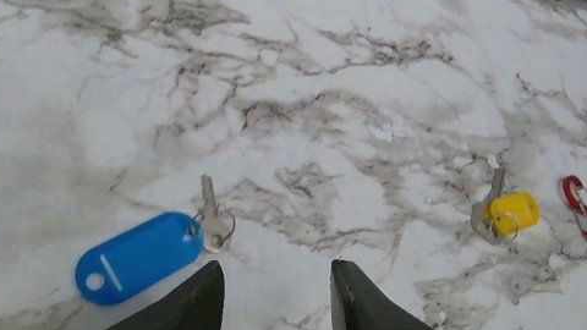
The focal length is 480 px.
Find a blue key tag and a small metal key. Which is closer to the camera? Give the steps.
Blue key tag: at (137, 258), depth ≈ 17.5 cm
Small metal key: at (212, 224), depth ≈ 19.7 cm
Comparison: 17.5 < 19.7
Closer: blue key tag
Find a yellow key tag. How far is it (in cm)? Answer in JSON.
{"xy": [510, 212], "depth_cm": 28.0}
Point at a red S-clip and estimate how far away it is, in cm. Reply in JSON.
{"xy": [581, 209], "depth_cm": 31.8}
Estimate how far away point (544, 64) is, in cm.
35.8
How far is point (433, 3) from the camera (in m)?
0.31
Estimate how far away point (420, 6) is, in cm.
30.4
